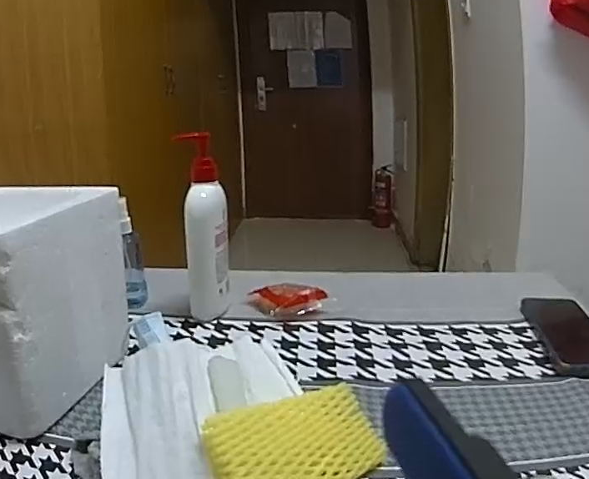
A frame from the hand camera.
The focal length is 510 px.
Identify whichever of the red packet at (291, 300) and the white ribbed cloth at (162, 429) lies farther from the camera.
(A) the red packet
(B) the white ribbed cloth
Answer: A
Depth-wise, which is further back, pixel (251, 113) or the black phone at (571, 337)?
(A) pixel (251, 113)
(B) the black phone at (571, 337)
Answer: A
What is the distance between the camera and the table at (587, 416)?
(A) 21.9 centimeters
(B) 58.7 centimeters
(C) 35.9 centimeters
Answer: C
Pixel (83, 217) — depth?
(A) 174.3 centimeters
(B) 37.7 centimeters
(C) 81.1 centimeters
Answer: B
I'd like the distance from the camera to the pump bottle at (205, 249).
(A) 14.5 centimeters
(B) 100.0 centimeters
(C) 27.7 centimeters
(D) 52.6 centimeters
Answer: D
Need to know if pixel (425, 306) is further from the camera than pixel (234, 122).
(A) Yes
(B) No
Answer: B
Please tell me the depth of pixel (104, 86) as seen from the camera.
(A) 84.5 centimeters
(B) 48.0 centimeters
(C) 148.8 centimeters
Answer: C
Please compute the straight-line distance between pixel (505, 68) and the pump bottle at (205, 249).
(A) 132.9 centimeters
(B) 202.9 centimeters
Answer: A
